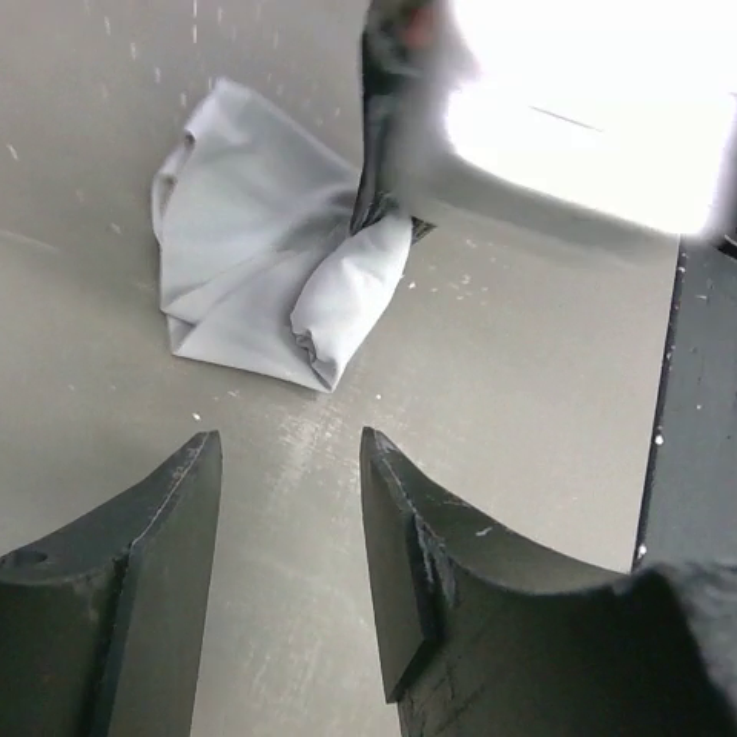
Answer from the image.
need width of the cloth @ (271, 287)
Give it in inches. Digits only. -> 4.1
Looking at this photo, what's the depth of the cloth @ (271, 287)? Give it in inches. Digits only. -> 9.4
